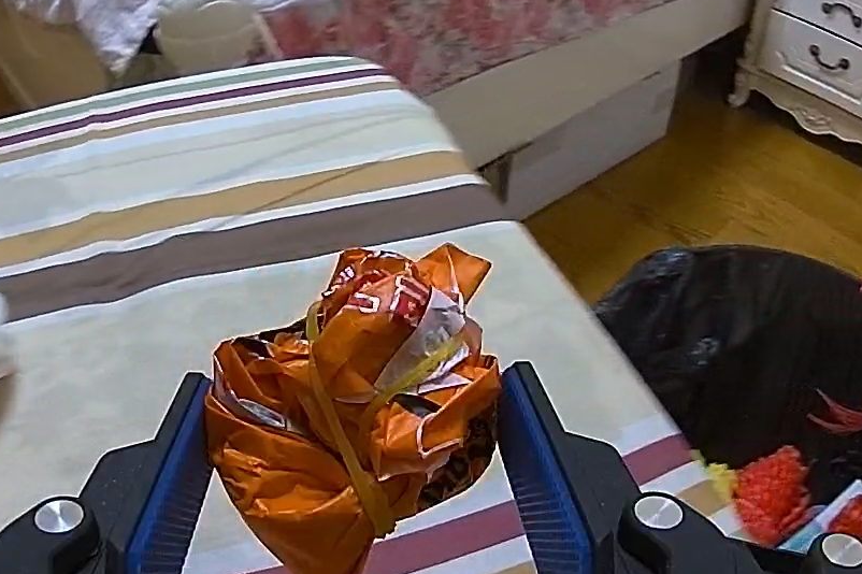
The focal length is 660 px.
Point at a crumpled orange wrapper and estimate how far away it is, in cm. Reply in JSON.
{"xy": [359, 416], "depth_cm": 9.9}
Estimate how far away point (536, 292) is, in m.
0.247
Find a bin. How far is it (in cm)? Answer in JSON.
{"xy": [724, 330], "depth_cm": 35.6}
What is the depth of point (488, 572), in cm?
15.9
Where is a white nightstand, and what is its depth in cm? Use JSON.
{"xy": [843, 29], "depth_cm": 131.0}
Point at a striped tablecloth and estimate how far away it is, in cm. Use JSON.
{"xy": [26, 233], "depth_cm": 27.8}
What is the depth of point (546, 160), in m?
1.222
